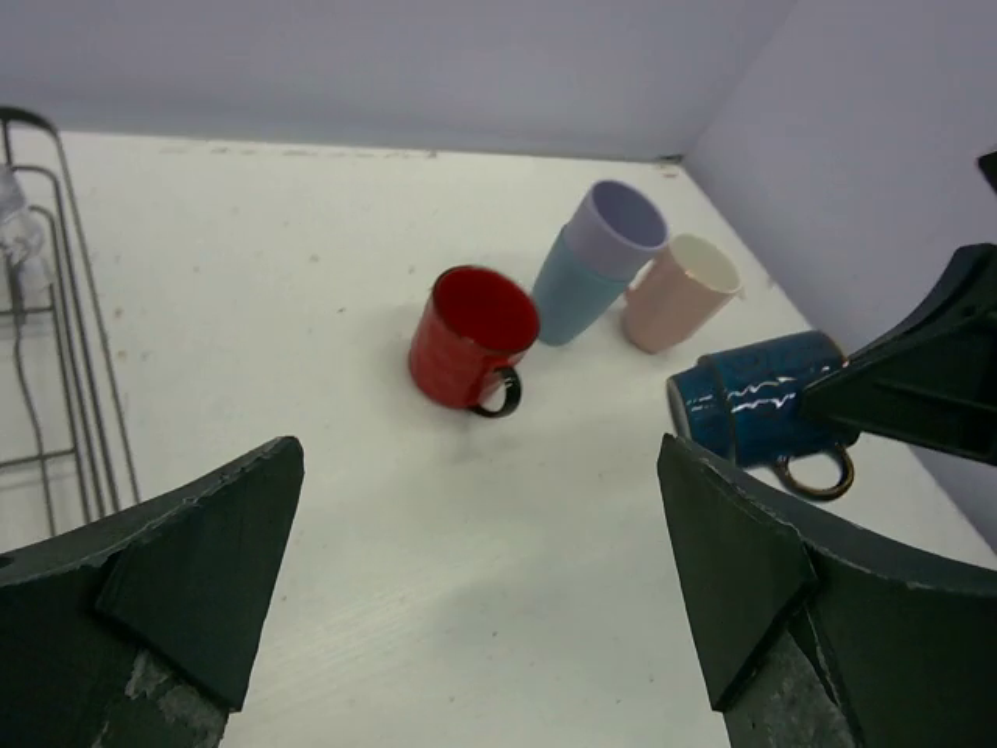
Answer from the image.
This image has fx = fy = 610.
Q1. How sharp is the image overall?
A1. The image is somewhat soft and slightly blurry rather than crisp.

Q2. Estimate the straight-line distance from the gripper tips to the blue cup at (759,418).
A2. Distance is 19.4 centimetres.

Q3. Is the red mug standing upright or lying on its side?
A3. Standing upright

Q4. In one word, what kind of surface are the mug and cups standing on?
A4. Table

